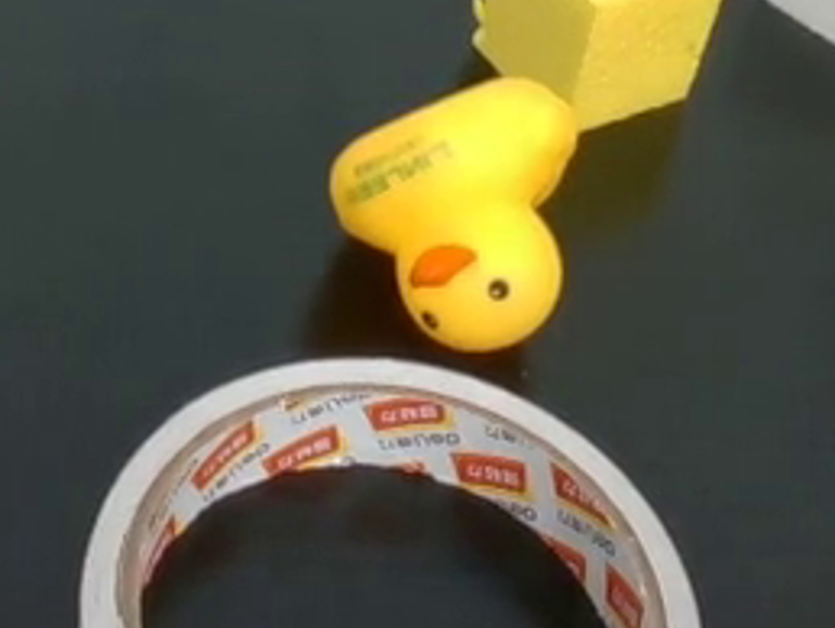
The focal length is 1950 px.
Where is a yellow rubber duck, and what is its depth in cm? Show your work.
Location: (441, 189)
Endpoints: (427, 108), (537, 328)
Size in the image = √((537 − 427)² + (328 − 108)²) = 246 px
Actual size ≈ 4.4 cm
Distance from the camera = focal length × actual size ÷ size in the image = 1950 × 4.4 ÷ 246 = 34.9 cm
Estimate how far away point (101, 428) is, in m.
0.326
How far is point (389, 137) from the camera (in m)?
0.354
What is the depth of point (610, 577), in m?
0.309
